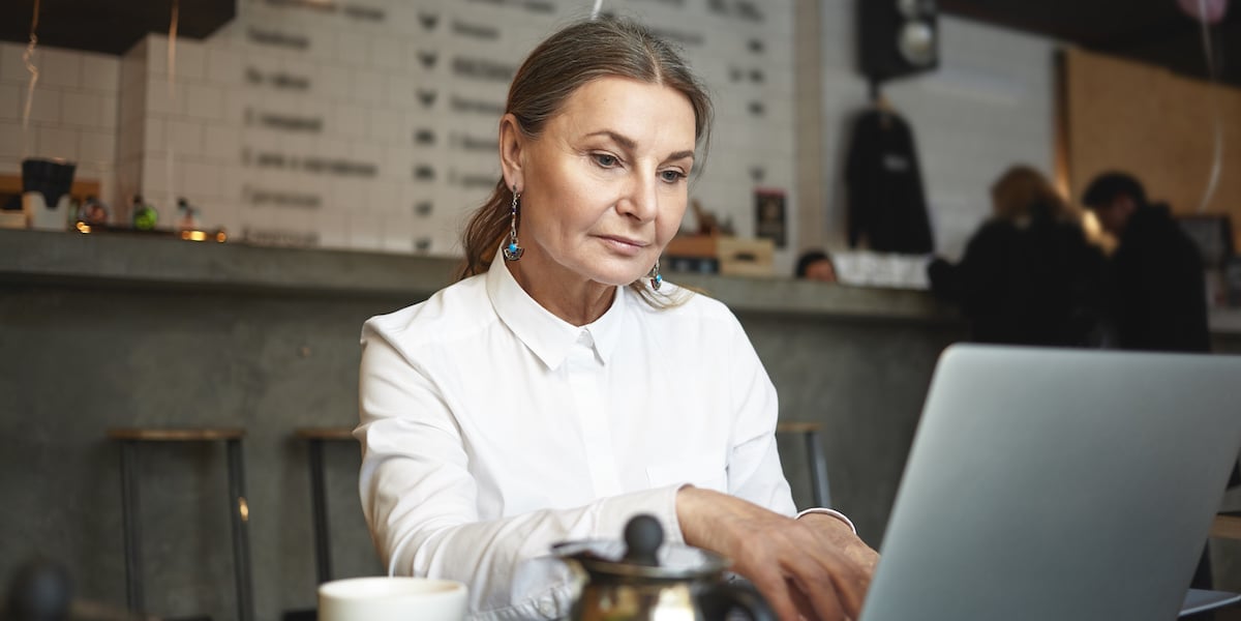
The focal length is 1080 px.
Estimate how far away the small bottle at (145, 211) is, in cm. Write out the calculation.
Edge pixels: (140, 194), (140, 230)
Physical size ≈ 9.5 cm
Size in the image = 230 - 194 = 36 px
Depth = focal length · physical size / size in the image = 1080 · 9.5 / 36 = 285.0 cm
